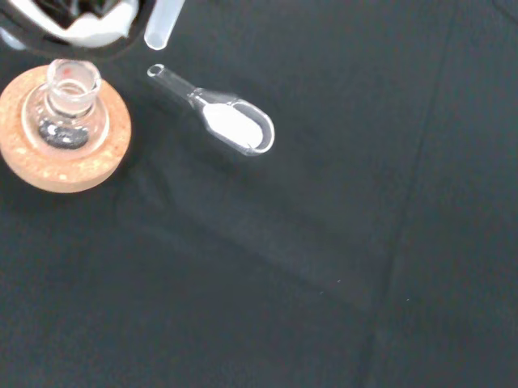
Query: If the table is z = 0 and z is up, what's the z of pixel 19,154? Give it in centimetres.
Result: ~2.6 centimetres
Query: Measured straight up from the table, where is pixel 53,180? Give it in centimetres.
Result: ~2.6 centimetres
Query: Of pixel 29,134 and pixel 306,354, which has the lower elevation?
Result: pixel 306,354
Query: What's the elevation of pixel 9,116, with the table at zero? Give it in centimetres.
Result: ~2.6 centimetres
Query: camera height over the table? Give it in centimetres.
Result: ~34.2 centimetres
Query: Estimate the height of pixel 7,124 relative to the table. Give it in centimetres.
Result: ~2.6 centimetres
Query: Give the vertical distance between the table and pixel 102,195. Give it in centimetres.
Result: ~0.0 centimetres
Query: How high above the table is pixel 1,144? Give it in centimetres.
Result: ~2.2 centimetres
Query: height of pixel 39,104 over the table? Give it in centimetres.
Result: ~3.9 centimetres
